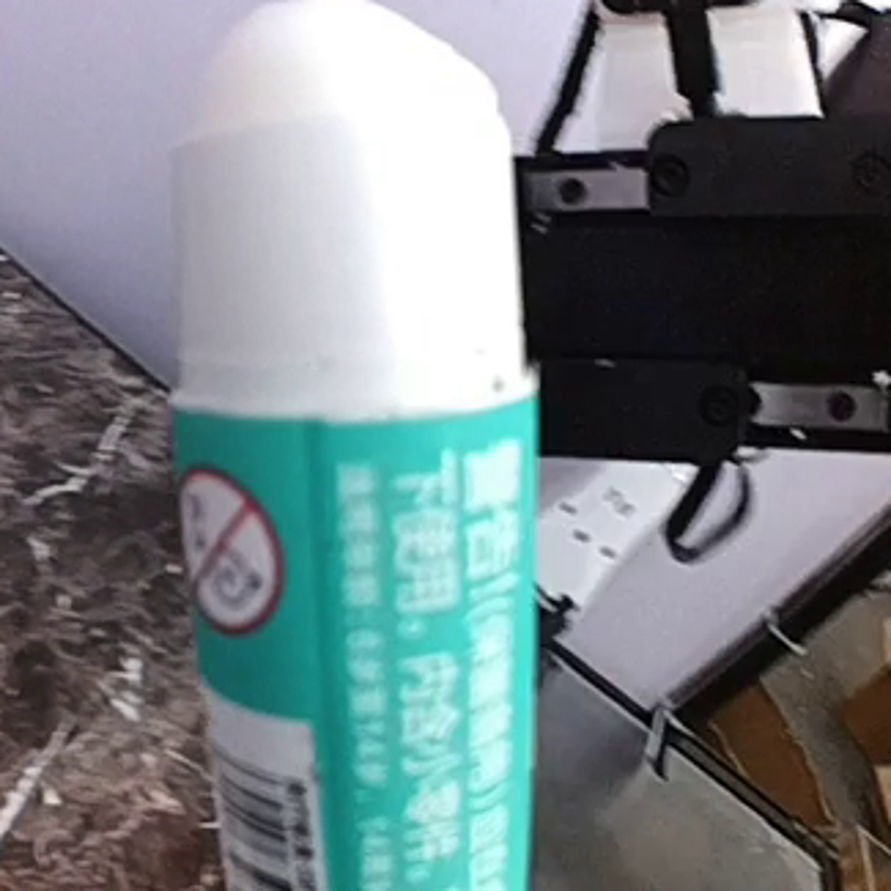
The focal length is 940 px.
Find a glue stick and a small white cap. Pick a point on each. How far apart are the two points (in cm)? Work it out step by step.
Glue stick: pixel (352, 404), depth ~ 5.1 cm
Small white cap: pixel (346, 157), depth ~ 5.0 cm
Offset in the image plane ~ 1.3 cm
Depth offset = 5.1 - 5.0 = 0.1 cm
Straight-line distance = sqrt(offset in the image plane**2 + depth offset**2) = sqrt(1.3**2 + 0.1**2) = 1.3 cm
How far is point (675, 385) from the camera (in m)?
0.179
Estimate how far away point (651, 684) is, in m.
0.797
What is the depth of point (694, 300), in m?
0.181
